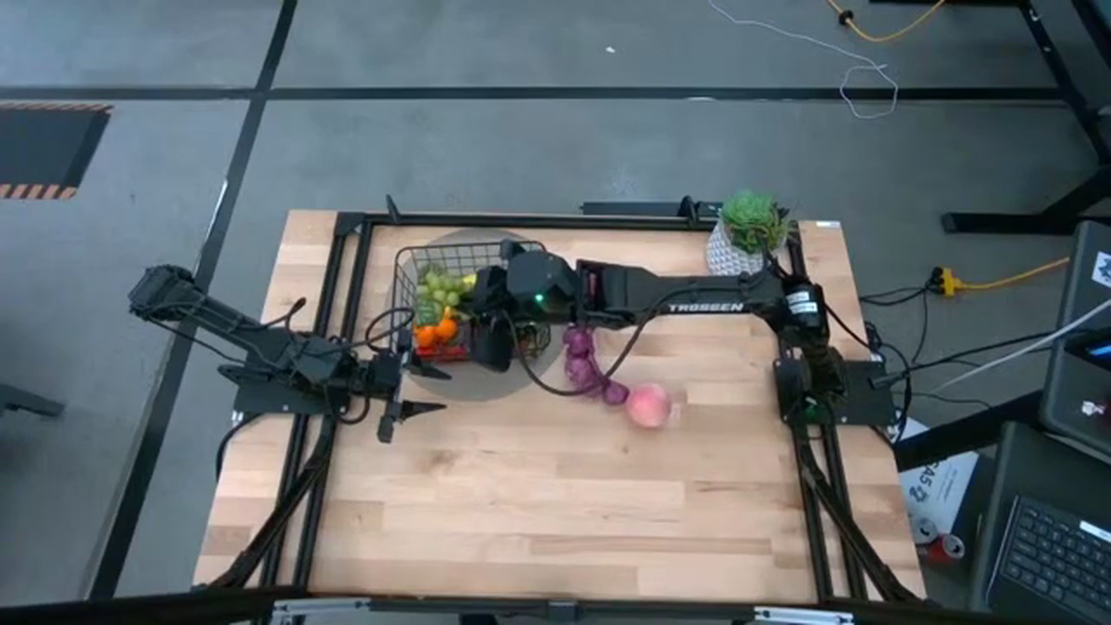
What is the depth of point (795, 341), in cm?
71.5
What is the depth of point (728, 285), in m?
0.681
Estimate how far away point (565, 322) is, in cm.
72.8
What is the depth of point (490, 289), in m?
0.704
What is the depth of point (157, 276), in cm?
87.0
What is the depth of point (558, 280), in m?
0.656
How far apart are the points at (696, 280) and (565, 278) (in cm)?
16.8
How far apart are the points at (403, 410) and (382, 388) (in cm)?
5.3
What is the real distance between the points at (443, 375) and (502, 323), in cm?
20.4
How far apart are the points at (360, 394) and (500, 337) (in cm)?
28.1
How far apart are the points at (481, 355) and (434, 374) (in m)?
0.215
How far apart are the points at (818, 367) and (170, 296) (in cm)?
99.5
